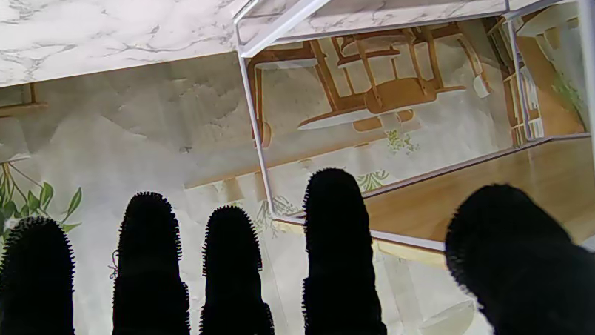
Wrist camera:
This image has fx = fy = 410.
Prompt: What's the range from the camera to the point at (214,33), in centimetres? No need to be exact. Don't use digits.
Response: Thirty-seven centimetres

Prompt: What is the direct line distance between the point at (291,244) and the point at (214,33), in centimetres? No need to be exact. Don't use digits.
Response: Forty-two centimetres

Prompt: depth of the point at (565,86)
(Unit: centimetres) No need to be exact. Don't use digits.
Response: One hundred thirteen centimetres

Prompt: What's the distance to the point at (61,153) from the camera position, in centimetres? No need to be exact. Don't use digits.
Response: Fifty-seven centimetres

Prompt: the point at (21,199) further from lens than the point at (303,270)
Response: No

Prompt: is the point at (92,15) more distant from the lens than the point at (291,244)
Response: No

